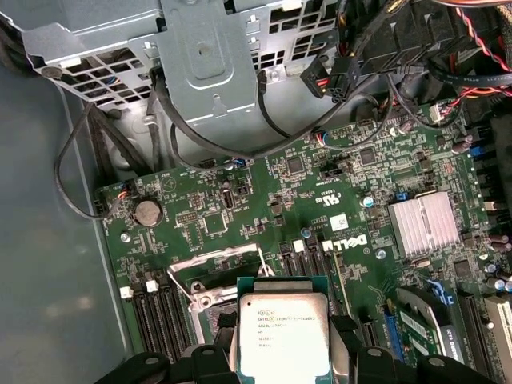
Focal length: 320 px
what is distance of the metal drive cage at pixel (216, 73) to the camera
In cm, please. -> It's 17.2 cm away.
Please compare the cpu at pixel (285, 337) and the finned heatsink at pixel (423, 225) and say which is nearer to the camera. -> The cpu.
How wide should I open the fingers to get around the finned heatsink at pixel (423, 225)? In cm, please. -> Maybe 4.7 cm.
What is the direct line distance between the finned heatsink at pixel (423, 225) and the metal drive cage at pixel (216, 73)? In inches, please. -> Close to 7.4 in.
